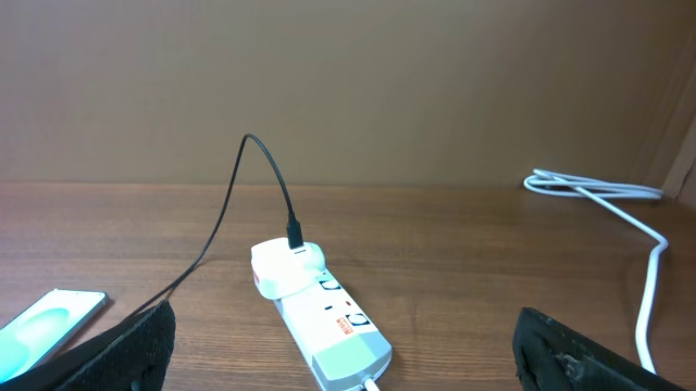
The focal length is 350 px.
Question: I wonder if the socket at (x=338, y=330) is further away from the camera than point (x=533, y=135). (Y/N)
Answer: N

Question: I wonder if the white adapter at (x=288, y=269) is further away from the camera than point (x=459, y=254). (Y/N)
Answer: N

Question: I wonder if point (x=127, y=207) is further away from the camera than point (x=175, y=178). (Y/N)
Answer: N

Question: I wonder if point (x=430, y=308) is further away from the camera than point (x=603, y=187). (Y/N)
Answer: N

